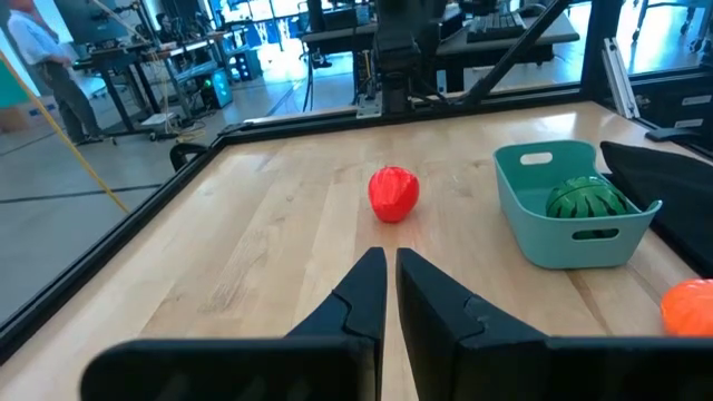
Operator: If the red fruit at [394, 182] slid into the orange ball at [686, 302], which way would the orange ball get knocked from the camera's view, right or left?
Robot: right
Operator: Camera's view: is leftward or rightward the way to push the orange ball so it ends up touching the red fruit at [394, 182]?
Robot: leftward
Operator: If the photo is rotated 90 degrees clockwise, which ends up farther right: the orange ball or the red fruit at [394, 182]?
Robot: the red fruit
Operator: Suppose a depth sensor read the red fruit at [394, 182] as exactly as far away as the orange ball, and the reading for the orange ball was accurate. Was the reading for the red fruit at [394, 182] too low or too high?
Robot: too low
